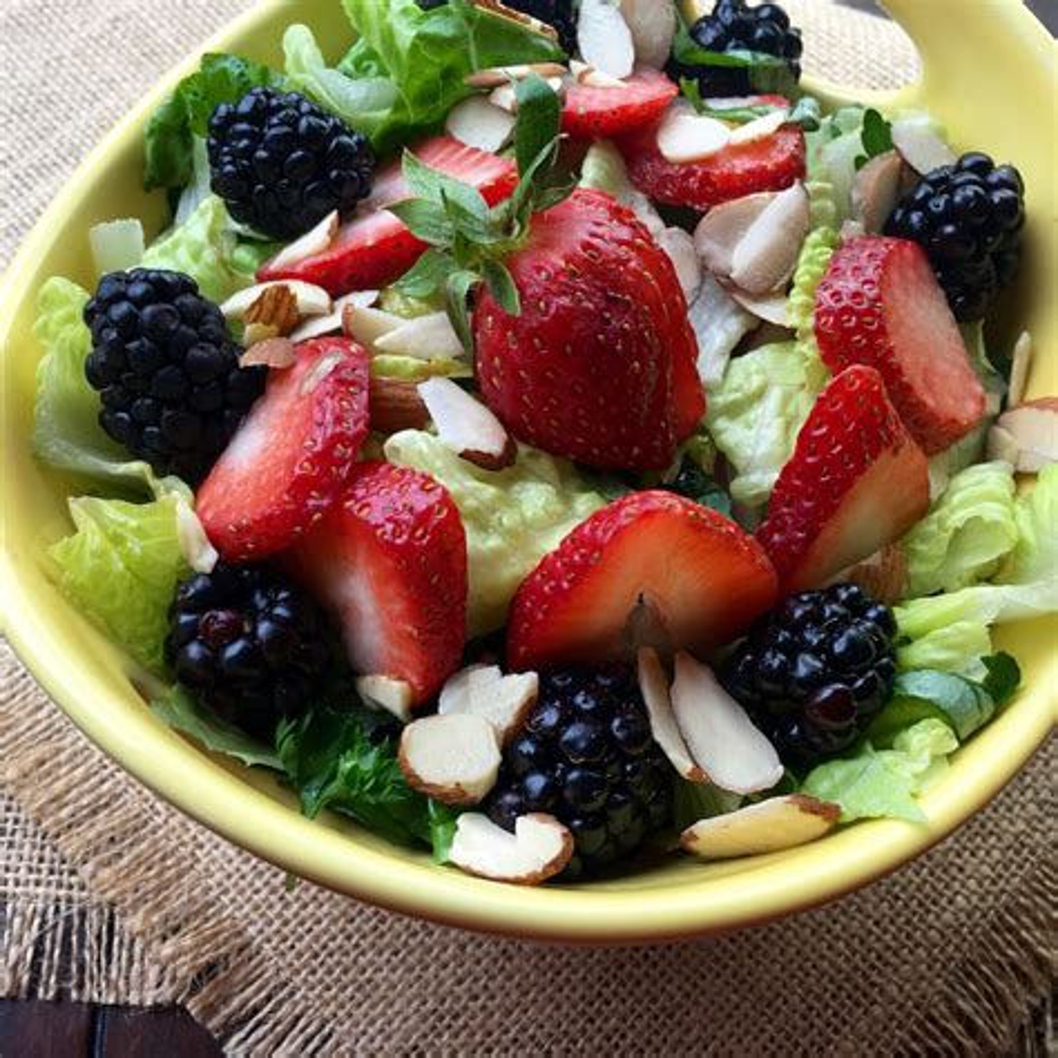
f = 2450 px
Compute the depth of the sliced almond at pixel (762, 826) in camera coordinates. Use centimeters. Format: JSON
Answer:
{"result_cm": 31.1}
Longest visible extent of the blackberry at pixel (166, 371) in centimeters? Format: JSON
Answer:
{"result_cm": 2.9}
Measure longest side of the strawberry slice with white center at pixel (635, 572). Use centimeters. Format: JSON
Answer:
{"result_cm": 3.4}
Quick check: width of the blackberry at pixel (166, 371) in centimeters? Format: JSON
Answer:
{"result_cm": 1.9}
